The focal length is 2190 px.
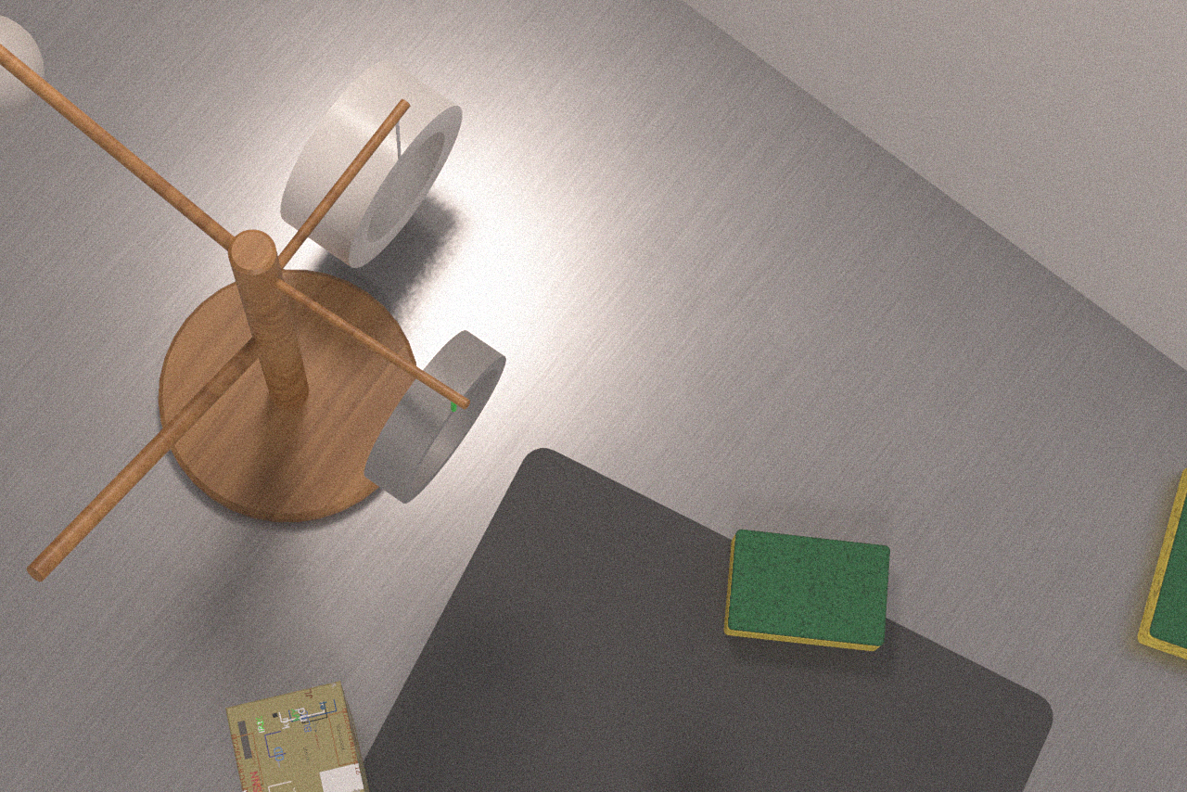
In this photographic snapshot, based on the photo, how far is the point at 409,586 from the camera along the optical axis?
4.257 ft

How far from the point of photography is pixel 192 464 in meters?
1.295

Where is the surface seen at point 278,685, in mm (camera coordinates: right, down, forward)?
(-184, 169, 1277)

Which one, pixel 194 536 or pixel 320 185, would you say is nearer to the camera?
pixel 320 185

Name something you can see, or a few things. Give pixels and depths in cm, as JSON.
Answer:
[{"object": "sponge", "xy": [807, 590], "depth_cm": 128.6}]

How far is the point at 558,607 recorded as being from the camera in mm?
1299

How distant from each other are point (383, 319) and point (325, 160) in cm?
14.5

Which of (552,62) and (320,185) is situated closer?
(320,185)

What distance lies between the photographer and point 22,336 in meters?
1.324

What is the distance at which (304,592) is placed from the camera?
129.3 cm

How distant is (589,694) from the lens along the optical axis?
1.287 m

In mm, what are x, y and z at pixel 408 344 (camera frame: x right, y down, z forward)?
(-112, -31, 1325)

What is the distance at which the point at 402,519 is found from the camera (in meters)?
1.308

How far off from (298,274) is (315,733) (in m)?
0.330

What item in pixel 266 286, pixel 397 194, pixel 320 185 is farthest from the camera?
pixel 397 194

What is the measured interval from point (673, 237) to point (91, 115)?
371 mm

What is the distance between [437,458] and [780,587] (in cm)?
24.3

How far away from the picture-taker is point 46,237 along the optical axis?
134.1 centimetres
